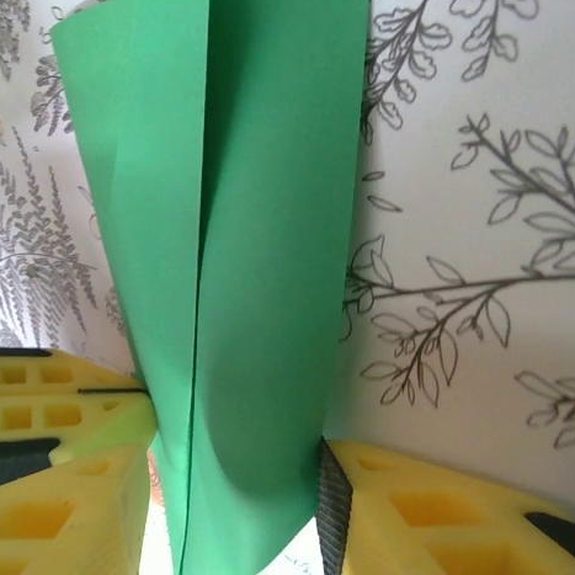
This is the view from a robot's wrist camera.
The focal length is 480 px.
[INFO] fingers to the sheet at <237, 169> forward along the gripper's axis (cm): 0.8
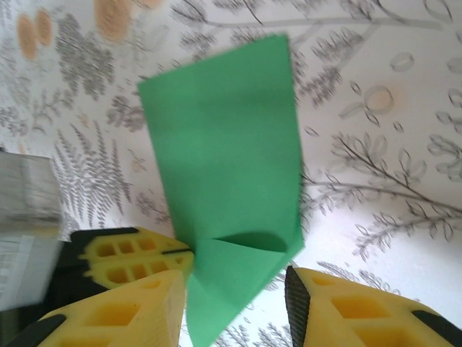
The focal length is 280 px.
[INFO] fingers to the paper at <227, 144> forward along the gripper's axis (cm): 7.1
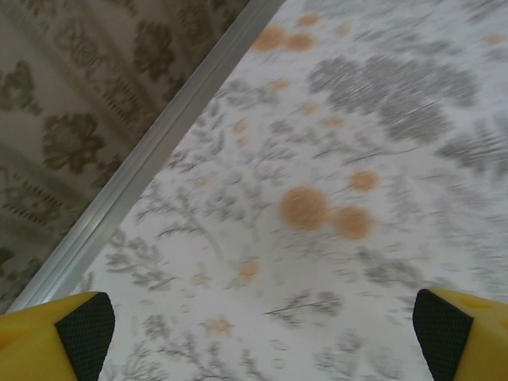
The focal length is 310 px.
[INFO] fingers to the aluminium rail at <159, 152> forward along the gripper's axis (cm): 24.7
